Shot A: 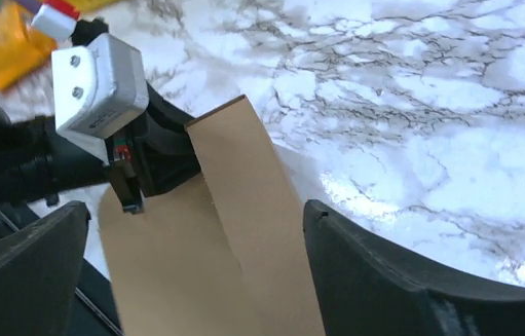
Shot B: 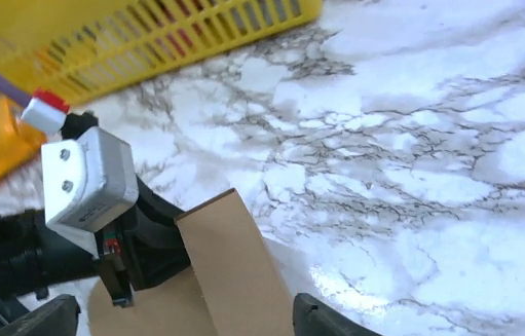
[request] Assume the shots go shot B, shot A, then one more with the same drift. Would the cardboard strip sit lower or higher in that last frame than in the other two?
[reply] higher
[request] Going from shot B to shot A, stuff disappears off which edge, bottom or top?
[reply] top
